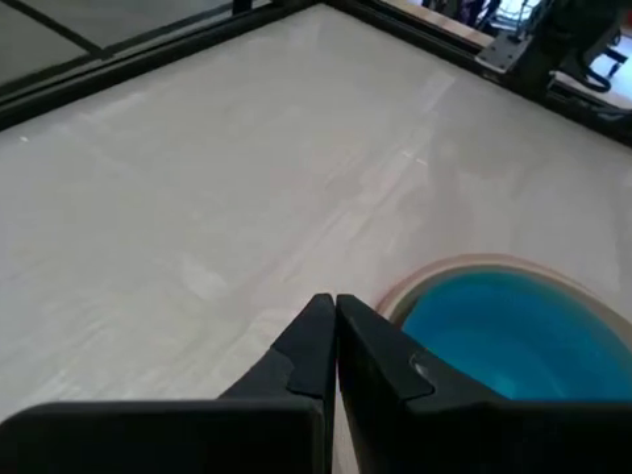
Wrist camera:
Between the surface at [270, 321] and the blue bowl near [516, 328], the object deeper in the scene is the surface at [270, 321].
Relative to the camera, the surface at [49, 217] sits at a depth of 32.5 cm.
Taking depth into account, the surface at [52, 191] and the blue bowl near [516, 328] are 35.8 cm apart.
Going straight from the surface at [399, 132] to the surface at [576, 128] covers 30.6 cm.
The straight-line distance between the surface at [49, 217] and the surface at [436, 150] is 41.2 cm.
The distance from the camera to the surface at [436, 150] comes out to 51.7 cm.
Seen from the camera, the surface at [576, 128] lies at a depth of 64.2 cm.
